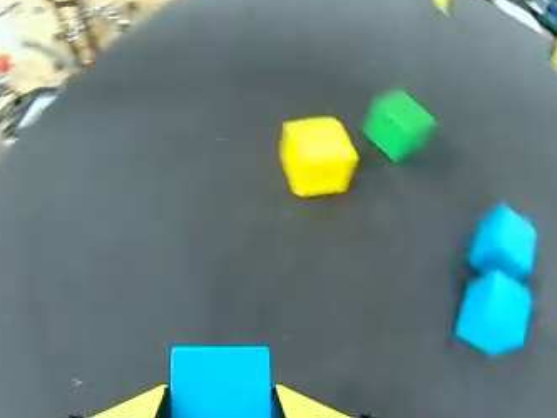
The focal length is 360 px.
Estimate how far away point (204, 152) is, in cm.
21.2
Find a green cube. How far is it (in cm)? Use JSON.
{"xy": [398, 124], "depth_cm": 18.2}
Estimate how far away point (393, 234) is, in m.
0.184
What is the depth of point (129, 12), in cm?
167.0
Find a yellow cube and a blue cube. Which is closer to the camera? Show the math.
Yellow cube: at (316, 152), depth ≈ 17.1 cm
Blue cube: at (219, 383), depth ≈ 10.3 cm
Compare the depths: 10.3 < 17.1
Closer: blue cube
